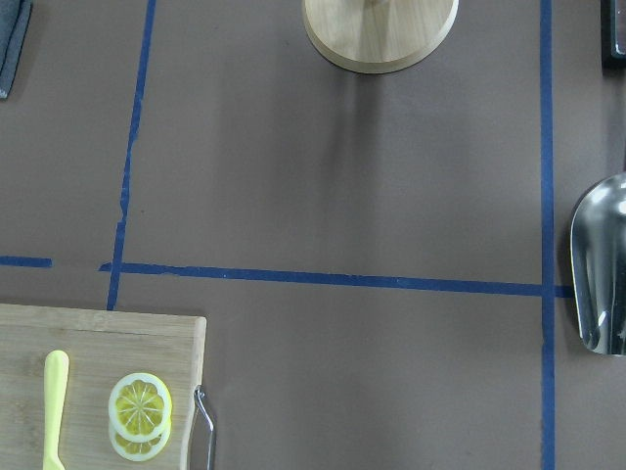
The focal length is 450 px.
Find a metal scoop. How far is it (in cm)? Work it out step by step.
Pixel: (598, 265)
Opposite edges: (597, 183), (597, 352)
Span in pixels = 352 - 183 = 169 px
Physical span ≈ 13.7 cm
Depth = focal length · physical span / span in pixels = 450 · 13.7 / 169 = 36.5 cm
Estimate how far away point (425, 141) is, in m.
0.423
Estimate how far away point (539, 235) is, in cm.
39.5
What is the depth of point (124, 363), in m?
0.416
